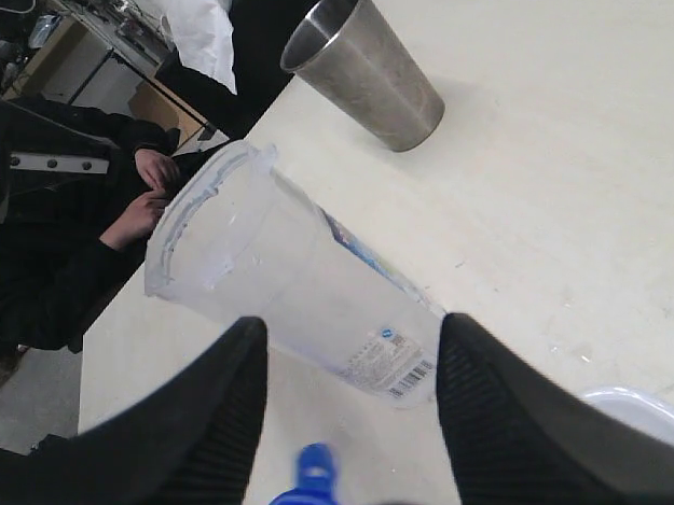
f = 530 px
Tell me the distance from the viewpoint to the spot at pixel (29, 43). (in centimeters) Round it. Tell me briefly.
Answer:
Depth: 272 cm.
the depth at the spot at pixel (577, 72)? (in centimeters) Round it. Tell me briefly.
Answer:
Estimated at 36 cm.
depth from camera for the spot at pixel (366, 284)
(in centimeters) Round it. Tell me briefly.
Answer:
It's roughly 25 cm from the lens.
Estimate the distance from the camera to the spot at pixel (191, 489). (in centimeters) Round it. Tell me briefly.
Answer:
Somewhere near 7 cm.
How do the spot at pixel (73, 263) and the spot at pixel (578, 83) compare, which is closer to the camera? Tell me briefly.
Answer:
The spot at pixel (578, 83).
The spot at pixel (122, 26) — depth? (in centimeters) Round it. Tell me briefly.
Answer:
It's about 302 cm away.
What's the spatial distance between the spot at pixel (122, 26) and the spot at pixel (191, 489)? (in centimeters) Round it. Tell me briefly.
Answer:
About 345 cm apart.
